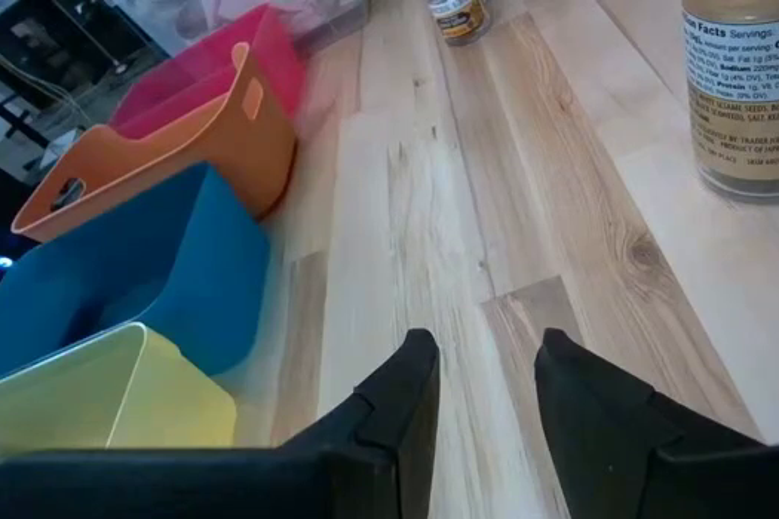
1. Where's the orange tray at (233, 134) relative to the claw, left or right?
Left.
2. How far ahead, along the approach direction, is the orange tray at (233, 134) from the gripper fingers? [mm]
Roughly 236 mm.
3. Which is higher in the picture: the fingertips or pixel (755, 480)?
The fingertips.
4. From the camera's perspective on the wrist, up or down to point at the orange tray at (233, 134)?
Up.
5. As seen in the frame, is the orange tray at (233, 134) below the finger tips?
No.
